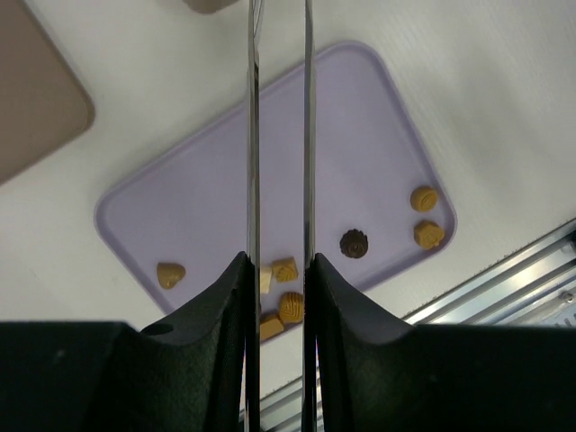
Question: depth check: the point at column 355, row 22 vs the point at column 176, row 291, which is farther
Answer: The point at column 176, row 291

Question: Give the 3D distance separating the point at column 8, row 179 and the point at column 176, row 291. Report lengths in mm. Roughly is fine.
Answer: About 193 millimeters

Question: Under 220 millimeters from the camera, the point at column 524, row 36? Write 1 for yes and 0 for no.
Answer: 0

Question: depth from camera for the point at column 389, row 177
Report lengths in mm. Roughly is fine.
Answer: About 335 millimeters

Question: From the camera, how far is the point at column 8, row 179 (mm)? Roughly is fine.
Answer: About 335 millimeters

Question: The point at column 550, row 23 — depth (mm)? Roughly is fine.
Answer: About 296 millimeters

